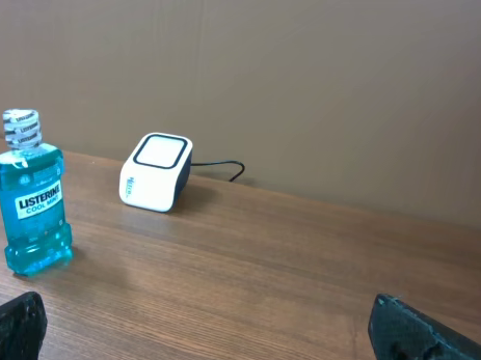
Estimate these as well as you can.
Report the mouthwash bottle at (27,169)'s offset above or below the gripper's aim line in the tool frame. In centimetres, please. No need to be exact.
Down by 5 centimetres.

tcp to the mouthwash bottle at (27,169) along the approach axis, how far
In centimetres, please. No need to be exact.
23 centimetres.

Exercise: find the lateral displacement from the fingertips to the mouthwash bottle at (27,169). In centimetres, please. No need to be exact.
Left by 18 centimetres.

